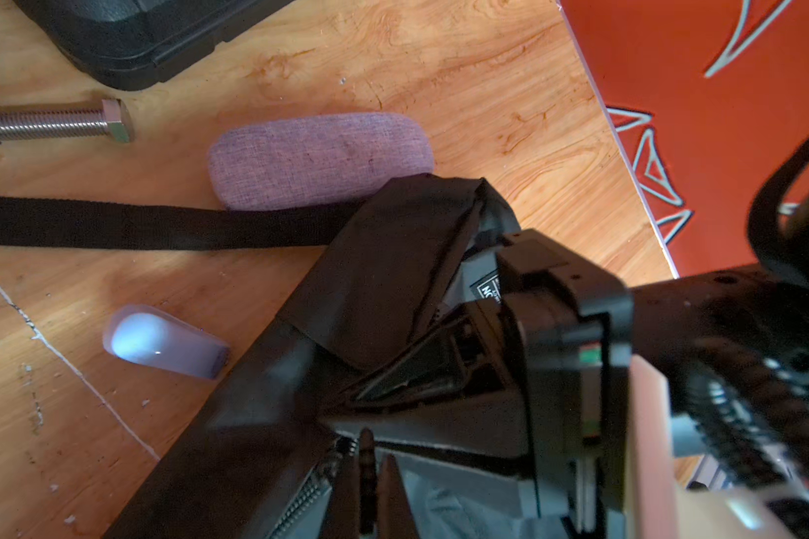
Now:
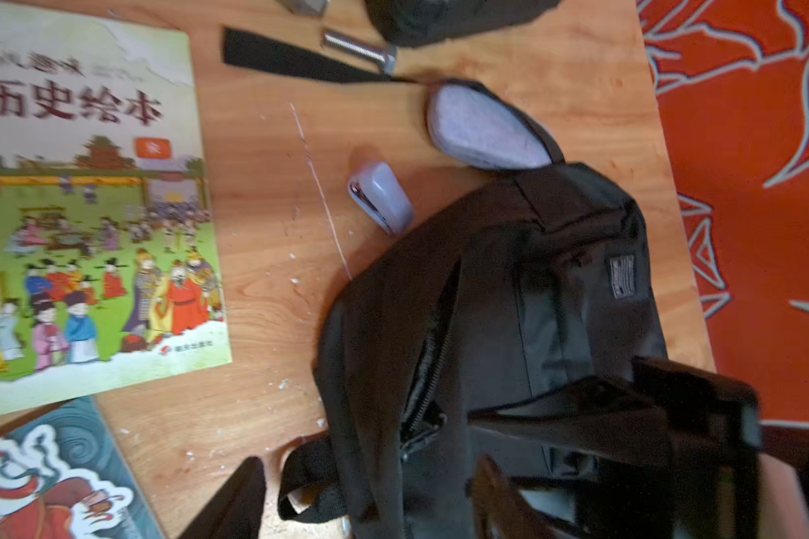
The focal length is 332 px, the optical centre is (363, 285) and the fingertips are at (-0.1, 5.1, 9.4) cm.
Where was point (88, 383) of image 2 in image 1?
out of view
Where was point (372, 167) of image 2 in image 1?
[118, 328]
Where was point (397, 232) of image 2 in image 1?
[210, 379]
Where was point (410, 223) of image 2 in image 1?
[225, 359]
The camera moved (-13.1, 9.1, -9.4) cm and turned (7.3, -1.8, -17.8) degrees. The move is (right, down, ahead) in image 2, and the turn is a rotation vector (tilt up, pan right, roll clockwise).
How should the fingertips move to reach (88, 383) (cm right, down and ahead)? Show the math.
Same point in image 1: out of view, so can't triangulate
Depth by eye ~ 20.4 cm
Right of the camera ~ -17.0 cm
Down from the camera ~ 5.7 cm
Offset = (right, down, depth) - fingertips = (-17.0, 5.7, 20.4) - (-0.1, 5.1, 9.4) = (-16.9, 0.6, 11.0) cm
Would closing now pinch that exact spot? no
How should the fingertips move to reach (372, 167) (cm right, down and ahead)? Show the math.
Same point in image 1: (118, 328)
Lens distortion: small
Without the rotation = (118, 328) rotated by (-7.3, 1.8, 17.8) degrees = (124, 294)
Parallax in x = 124 - 372 = -248 px
Pixels from centre = 124 - 363 = -239 px
Depth = (focal length * move right - pixels from centre * move ahead) / parallax = (332 * (-13.1) - (-239) * (-9.4)) / (-248) = (-4349.2 - 2246.6) / (-248) = -6595.8 / (-248) = 26.6 cm
Right of the camera ~ 0.7 cm
Down from the camera ~ -8.8 cm
Offset = (right, down, depth) - fingertips = (0.7, -8.8, 26.6) - (-0.1, 5.1, 9.4) = (0.8, -13.9, 17.2) cm
Would closing now pinch that exact spot? no
